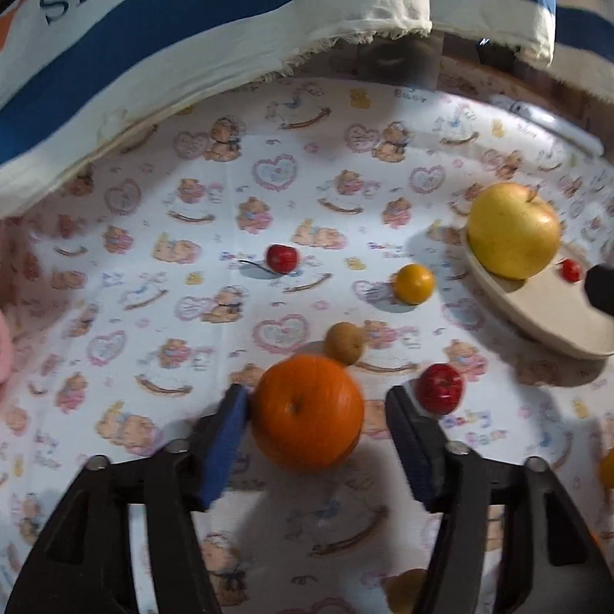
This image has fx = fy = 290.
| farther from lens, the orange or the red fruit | red fruit |
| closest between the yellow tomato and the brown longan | brown longan |
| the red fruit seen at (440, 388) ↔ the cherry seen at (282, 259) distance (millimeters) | 141 |
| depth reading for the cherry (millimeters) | 210 |
